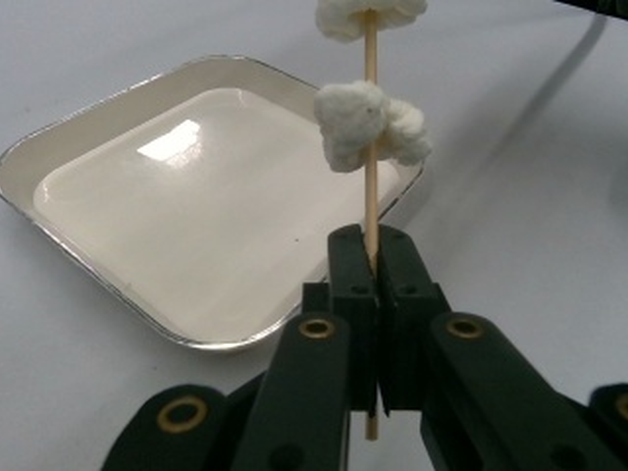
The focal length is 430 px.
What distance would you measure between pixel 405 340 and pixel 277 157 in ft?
0.527

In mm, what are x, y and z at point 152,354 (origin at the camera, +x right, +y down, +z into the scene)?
(-57, 42, 150)

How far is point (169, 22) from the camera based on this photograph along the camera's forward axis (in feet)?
1.055

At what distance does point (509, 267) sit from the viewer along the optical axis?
186mm

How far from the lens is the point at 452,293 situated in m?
0.176

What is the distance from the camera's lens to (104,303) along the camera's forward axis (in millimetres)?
162

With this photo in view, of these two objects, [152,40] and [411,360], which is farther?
[152,40]

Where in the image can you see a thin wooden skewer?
(371, 185)

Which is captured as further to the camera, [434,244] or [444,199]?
[444,199]

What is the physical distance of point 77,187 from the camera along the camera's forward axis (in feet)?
0.651

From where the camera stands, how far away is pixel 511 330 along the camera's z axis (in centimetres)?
16.6

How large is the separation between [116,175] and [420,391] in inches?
7.13

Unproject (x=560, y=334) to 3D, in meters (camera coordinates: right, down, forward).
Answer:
(0.098, 0.039, 0.166)

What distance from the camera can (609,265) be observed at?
0.190 metres

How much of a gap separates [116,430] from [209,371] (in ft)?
0.105

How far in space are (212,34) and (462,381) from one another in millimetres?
321

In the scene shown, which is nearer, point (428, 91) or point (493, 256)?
point (493, 256)

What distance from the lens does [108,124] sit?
218 mm
